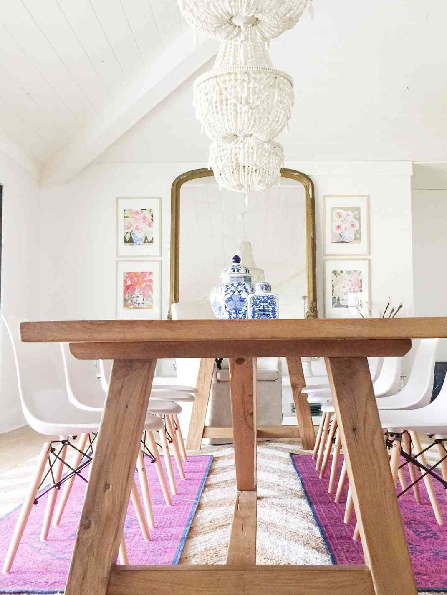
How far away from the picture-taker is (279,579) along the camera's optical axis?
137cm

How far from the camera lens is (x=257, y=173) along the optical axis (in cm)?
373

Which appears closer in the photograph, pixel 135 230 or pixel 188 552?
pixel 188 552

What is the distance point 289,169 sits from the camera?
19.3ft

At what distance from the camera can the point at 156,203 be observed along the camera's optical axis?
5.94 metres

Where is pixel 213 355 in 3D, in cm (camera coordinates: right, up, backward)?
(-2, -14, -149)

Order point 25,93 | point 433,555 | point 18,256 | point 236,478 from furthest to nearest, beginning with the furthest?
point 18,256 → point 25,93 → point 236,478 → point 433,555

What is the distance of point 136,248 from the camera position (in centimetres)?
591

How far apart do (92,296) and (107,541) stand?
466cm

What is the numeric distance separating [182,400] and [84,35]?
8.09 feet

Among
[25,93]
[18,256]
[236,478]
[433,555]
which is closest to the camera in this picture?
[433,555]

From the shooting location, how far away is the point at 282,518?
229 centimetres

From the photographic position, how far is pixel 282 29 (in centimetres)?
243

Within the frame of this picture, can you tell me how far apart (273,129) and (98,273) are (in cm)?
311

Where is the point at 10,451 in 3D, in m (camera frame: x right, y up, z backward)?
(-1.36, -0.98, -4.07)

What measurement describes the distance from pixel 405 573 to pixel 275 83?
2.38m

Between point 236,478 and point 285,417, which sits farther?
point 285,417

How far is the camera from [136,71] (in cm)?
474

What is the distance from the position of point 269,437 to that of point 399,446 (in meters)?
1.88

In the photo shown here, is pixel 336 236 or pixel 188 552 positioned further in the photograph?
pixel 336 236

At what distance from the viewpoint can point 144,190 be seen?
596 centimetres

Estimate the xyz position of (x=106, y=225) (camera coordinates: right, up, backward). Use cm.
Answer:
(-110, 68, -594)

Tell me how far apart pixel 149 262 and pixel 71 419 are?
4.01 m
